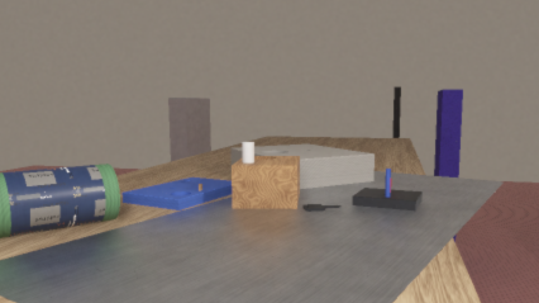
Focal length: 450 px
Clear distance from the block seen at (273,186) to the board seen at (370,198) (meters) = 0.070
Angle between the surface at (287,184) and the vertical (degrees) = 0
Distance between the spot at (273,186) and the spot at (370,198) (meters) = 0.122
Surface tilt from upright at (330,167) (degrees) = 0
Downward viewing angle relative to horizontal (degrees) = 6
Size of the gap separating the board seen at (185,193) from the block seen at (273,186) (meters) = 0.009
